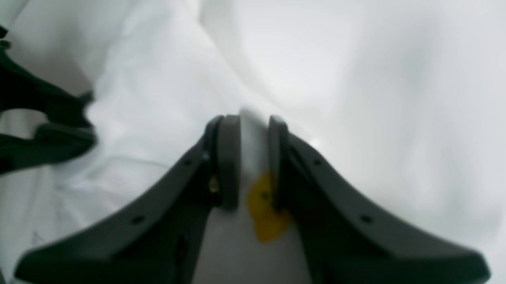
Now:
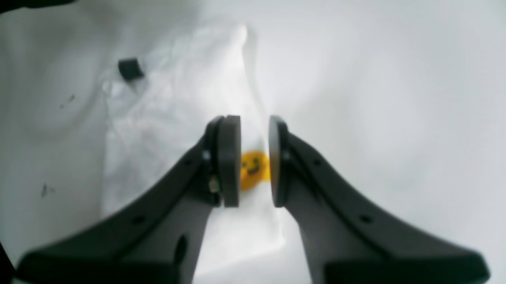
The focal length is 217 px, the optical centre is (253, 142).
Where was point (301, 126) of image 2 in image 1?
[393, 178]
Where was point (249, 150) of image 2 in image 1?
hidden
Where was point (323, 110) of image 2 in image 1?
[442, 146]
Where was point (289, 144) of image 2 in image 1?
on the gripper
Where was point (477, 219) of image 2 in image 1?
out of view
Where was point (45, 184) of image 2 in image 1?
[38, 232]
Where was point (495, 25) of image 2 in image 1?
out of view
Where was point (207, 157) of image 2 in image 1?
on the gripper
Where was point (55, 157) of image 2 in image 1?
[49, 197]
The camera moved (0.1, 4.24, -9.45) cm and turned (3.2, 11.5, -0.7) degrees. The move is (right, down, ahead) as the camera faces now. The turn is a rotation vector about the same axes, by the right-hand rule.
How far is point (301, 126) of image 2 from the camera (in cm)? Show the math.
Same point in image 1: (393, 178)
Lens distortion: small
Without the rotation = (393, 178) rotated by (-3.2, -11.5, 0.7) degrees = (338, 188)
Shift in y = 188 - 126 = 62 px
Pixels from centre = 188 - 142 = 46 px
Depth = (focal length · move down - pixels from centre · move ahead) / shift = (217 · 4.24 - 46 · (-9.45)) / 62 = (920.08 - (-434.7)) / 62 = 1354.78 / 62 = 21.9 cm
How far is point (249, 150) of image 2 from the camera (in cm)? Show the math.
Same point in image 1: hidden, so can't triangulate
Depth by eye ≈ 21.7 cm
